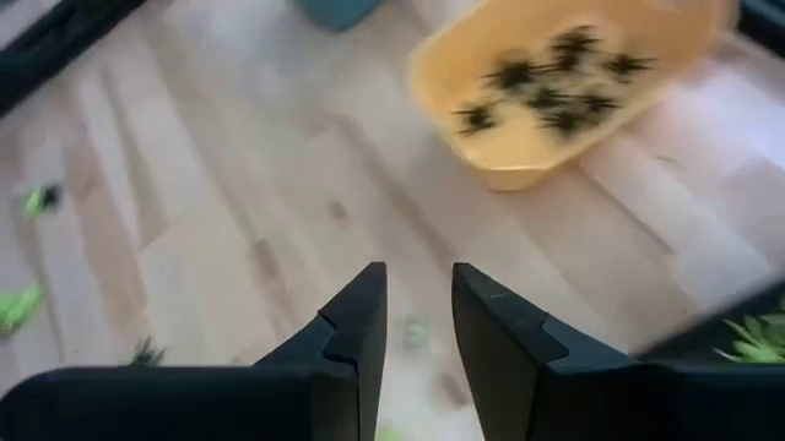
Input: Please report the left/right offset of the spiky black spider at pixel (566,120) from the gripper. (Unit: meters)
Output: right by 0.103 m
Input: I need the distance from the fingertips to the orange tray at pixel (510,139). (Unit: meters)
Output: 0.185 m
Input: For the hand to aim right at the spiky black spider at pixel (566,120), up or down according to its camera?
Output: up
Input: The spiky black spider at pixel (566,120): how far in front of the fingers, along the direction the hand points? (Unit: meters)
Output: 0.167 m
